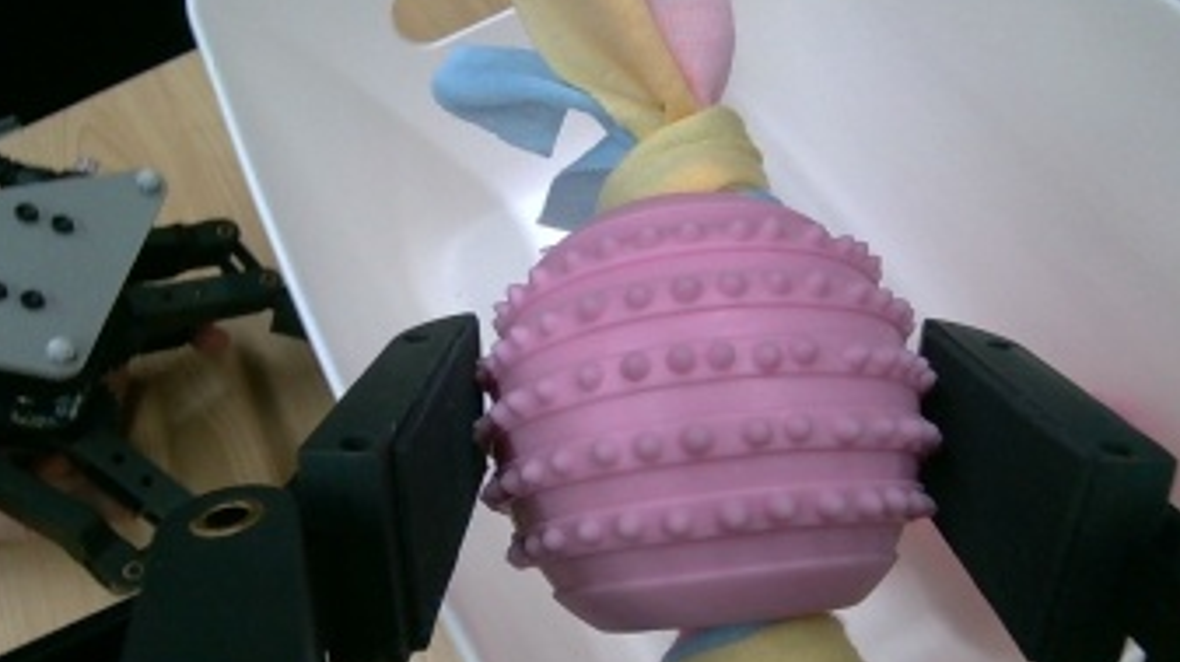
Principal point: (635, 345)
### Suppose the camera sits at the origin with axes x right, y down, z forward. Where, in metres, is the pink studded rubber ball?
(0.007, 0.008, 0.073)

